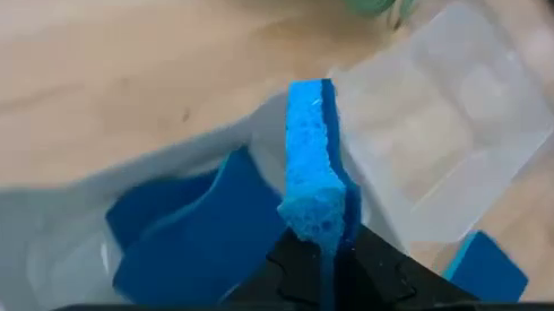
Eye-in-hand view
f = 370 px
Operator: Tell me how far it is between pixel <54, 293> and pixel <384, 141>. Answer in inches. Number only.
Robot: 11.3
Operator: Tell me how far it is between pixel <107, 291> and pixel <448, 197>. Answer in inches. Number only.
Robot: 12.1
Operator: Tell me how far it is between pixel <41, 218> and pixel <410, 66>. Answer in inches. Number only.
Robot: 14.1
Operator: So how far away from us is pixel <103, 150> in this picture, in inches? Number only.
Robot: 10.3
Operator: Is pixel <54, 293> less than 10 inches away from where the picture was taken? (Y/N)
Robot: Y
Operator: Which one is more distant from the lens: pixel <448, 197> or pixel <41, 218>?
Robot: pixel <448, 197>
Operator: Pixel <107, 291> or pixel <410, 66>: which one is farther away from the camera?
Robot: pixel <410, 66>
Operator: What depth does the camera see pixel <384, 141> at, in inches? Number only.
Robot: 14.0
